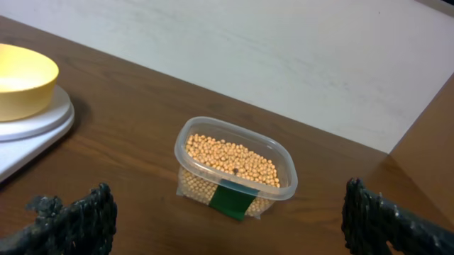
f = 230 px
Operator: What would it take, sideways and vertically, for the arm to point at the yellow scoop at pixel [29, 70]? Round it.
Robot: Left by 10 inches and up by 1 inch
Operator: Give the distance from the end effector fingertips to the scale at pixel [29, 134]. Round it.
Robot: ~11 inches
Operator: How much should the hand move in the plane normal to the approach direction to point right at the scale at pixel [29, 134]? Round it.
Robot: Left by 9 inches and down by 2 inches
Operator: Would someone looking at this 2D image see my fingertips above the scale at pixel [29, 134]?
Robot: No
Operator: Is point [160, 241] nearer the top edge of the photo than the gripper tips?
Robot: No
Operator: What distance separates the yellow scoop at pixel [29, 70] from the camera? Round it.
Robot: ~12 inches
